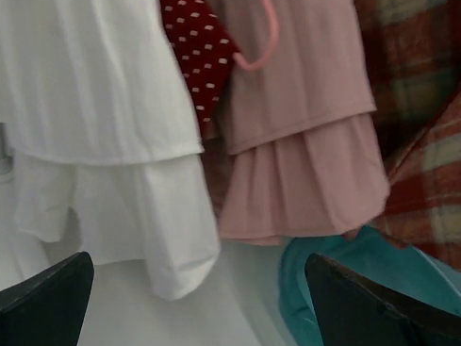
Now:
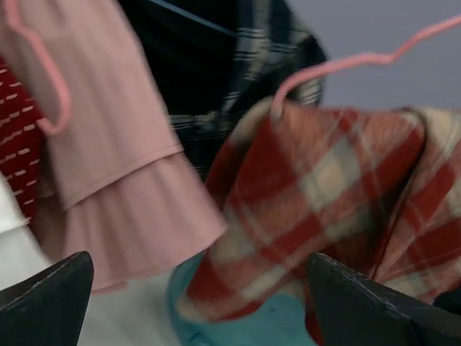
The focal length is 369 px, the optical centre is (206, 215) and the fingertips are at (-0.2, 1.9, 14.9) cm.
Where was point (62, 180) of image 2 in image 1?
[237, 123]
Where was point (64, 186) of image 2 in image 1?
[237, 129]
